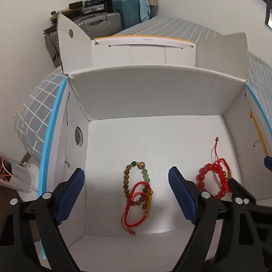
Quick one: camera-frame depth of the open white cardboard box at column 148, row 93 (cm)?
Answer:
20.7 cm
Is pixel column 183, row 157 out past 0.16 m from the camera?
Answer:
Yes
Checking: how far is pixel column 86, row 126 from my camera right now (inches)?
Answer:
9.2 in
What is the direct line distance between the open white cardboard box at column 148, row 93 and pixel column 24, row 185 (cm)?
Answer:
92.0 cm
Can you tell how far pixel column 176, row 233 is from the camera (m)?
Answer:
0.153 m
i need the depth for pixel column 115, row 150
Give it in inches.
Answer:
9.0 in
